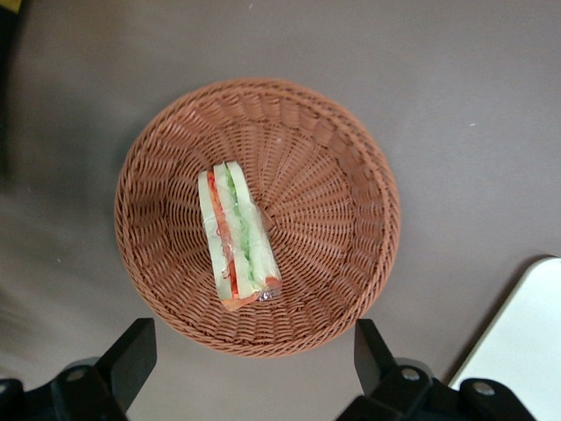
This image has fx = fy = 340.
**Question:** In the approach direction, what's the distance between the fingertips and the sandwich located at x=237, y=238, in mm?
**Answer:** about 150 millimeters

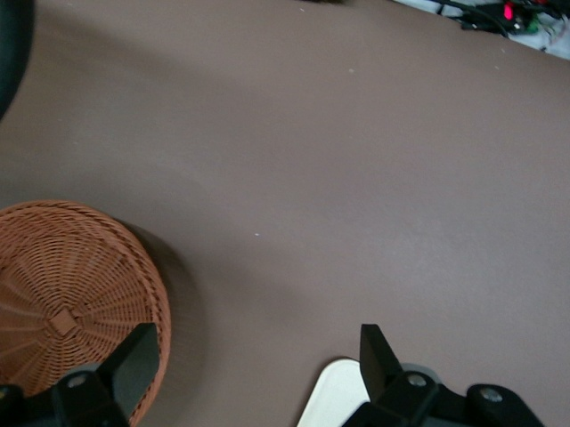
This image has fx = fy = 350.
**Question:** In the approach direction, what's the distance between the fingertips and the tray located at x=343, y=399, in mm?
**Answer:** about 209 millimeters

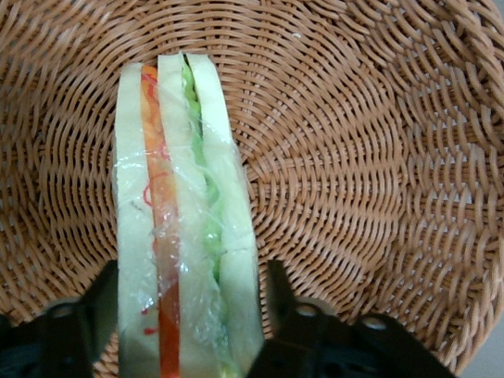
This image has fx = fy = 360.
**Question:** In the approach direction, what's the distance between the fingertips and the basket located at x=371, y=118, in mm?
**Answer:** about 48 millimeters

